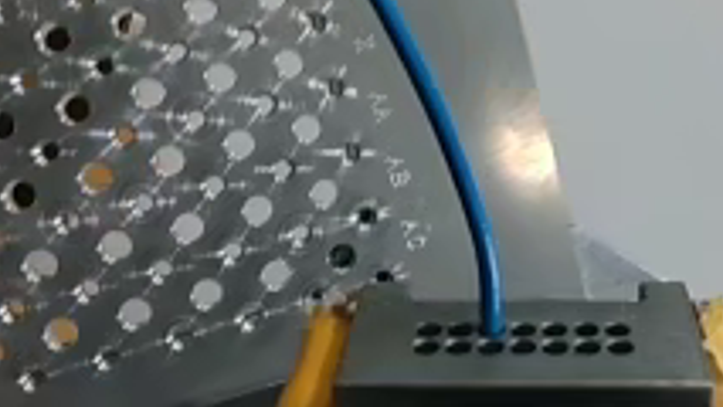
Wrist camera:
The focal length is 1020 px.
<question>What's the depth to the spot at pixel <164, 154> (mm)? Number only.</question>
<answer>300</answer>
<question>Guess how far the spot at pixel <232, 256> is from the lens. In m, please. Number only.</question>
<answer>0.305</answer>
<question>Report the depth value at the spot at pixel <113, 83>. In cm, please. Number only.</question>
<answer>29.8</answer>
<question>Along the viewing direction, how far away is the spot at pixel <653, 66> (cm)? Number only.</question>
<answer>34.9</answer>
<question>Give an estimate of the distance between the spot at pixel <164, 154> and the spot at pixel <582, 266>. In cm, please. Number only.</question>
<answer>13.6</answer>
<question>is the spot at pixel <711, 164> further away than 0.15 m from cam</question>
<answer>yes</answer>
